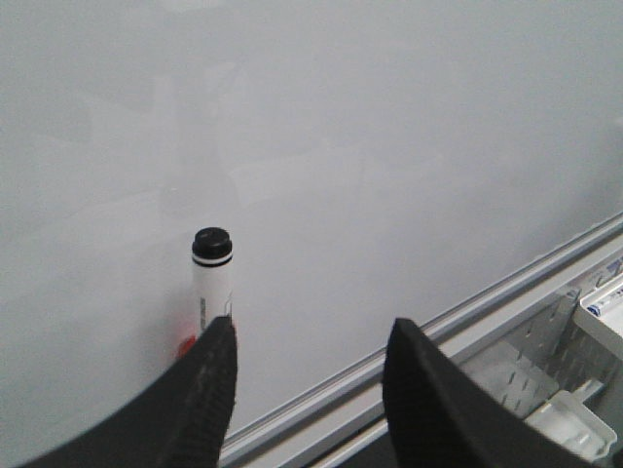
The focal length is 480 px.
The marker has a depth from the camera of 7.2 inches.
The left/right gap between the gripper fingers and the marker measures 1.4 inches left.
